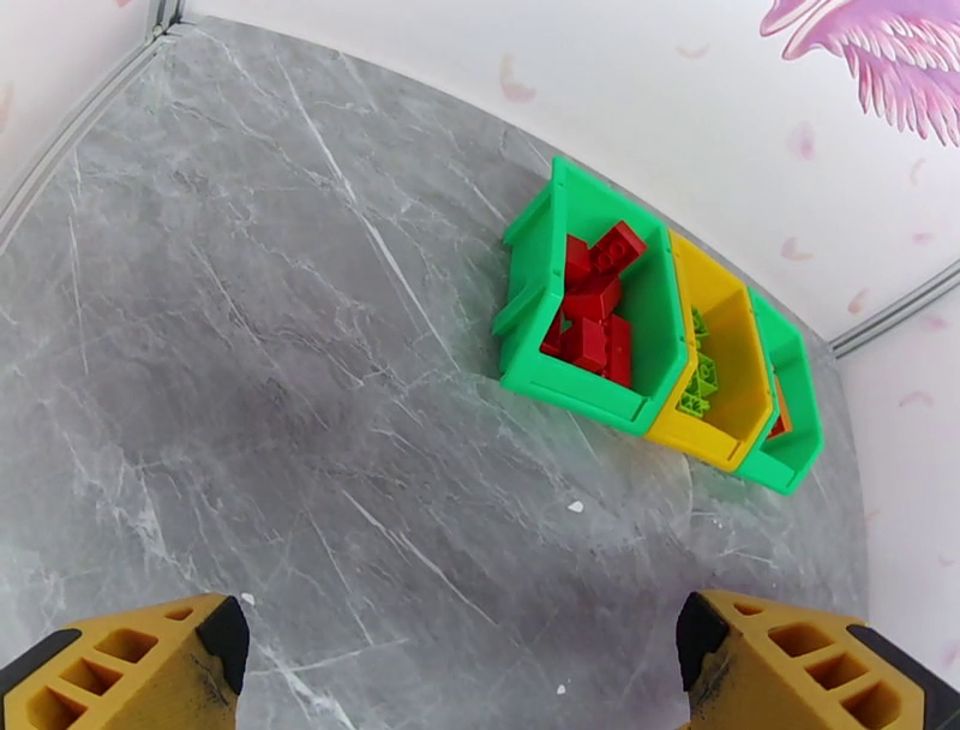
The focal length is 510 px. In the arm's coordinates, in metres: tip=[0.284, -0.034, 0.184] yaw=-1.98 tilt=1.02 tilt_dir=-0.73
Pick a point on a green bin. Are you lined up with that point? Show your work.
Green bin: pixel (581, 207)
Where the gripper would land, going straight down: (311, 609)
Error right in the image ≈ 0.164 m
Error up in the image ≈ 0.301 m
Image right, in the arm's axes = (cos(yaw), sin(yaw)) = (cos(-1.98), sin(-1.98)) = (-0.398, -0.917)
Image up, in the arm's axes = (-sin(yaw), cos(yaw)) = (0.917, -0.398)
Move = error right × image right + error up × image up = 0.164 × (-0.398, -0.917) + 0.301 × (0.917, -0.398) = (0.211, -0.270) m
Target = tip + move = (0.284, -0.034) + (0.211, -0.270) = (0.495, -0.304) m
Length of the move = √(0.211² + (-0.270)²) = 0.343 m
Lined up (within 0.02 m)? 0.343 ≥ 0.02, so no
